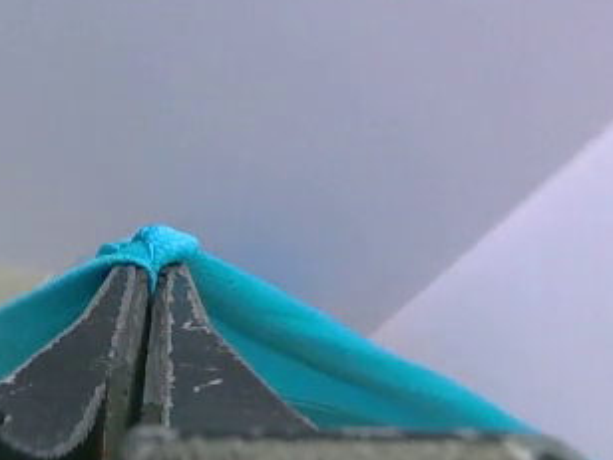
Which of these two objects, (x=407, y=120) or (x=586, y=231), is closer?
(x=407, y=120)

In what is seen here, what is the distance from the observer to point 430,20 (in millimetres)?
738

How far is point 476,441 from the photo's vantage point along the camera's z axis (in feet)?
0.116

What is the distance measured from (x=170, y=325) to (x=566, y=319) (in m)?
0.912

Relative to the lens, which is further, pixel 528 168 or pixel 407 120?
pixel 528 168

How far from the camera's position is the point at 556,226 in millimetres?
991

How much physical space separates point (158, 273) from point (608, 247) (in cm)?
88.5

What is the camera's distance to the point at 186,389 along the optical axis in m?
0.085

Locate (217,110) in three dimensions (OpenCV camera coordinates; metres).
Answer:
(-0.085, -0.114, 0.734)

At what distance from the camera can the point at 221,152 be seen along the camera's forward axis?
77.8cm

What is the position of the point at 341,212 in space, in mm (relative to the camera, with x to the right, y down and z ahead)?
(37, -22, 910)

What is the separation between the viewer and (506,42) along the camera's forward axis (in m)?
0.792

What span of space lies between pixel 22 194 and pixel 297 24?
1.015ft

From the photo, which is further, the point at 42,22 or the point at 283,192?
the point at 283,192

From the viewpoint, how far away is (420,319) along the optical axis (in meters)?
1.099

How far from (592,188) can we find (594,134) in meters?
0.063

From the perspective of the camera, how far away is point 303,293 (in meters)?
1.016

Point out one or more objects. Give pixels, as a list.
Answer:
- cloth (152, 245)
